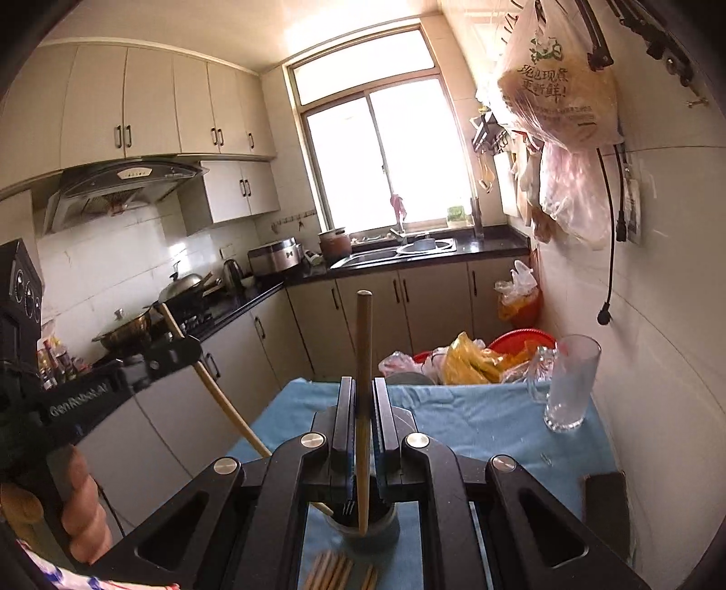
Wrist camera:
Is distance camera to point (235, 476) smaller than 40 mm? No
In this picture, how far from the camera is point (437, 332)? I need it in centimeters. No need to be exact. Approximately 153 cm
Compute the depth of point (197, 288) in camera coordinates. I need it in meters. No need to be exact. Approximately 1.26 m
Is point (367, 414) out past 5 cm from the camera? Yes
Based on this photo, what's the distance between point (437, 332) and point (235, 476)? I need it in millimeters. Approximately 1542 mm
